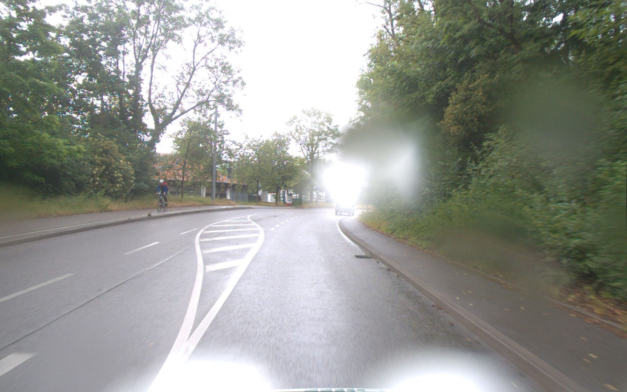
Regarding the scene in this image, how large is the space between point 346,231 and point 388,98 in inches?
263

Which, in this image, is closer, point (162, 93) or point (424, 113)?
point (424, 113)

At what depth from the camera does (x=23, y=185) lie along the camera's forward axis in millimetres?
25871

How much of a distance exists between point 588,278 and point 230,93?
137ft

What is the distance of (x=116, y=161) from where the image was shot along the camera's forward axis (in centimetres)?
3035

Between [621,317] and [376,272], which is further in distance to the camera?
[376,272]

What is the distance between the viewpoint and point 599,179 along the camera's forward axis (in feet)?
24.3

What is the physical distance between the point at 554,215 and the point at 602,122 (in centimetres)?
160

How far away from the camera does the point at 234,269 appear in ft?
34.8

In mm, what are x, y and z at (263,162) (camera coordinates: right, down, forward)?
(-6765, -3556, 64164)

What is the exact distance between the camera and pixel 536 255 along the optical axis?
8647 mm

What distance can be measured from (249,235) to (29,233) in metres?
7.11

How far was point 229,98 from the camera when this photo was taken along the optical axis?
42.9 meters

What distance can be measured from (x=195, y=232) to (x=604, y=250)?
592 inches

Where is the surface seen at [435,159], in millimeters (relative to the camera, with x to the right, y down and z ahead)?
(3572, -958, 16077)

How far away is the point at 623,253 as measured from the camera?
6.32m

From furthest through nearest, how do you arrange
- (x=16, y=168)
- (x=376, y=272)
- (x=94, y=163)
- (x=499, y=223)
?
1. (x=94, y=163)
2. (x=16, y=168)
3. (x=376, y=272)
4. (x=499, y=223)

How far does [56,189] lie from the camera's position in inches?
1008

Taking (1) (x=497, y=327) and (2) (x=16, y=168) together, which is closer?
(1) (x=497, y=327)

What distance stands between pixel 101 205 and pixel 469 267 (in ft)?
70.0

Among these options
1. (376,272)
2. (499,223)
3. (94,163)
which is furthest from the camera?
(94,163)

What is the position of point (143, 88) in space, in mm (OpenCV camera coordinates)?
(-13027, -7400, 39194)

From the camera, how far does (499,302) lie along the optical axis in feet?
23.8
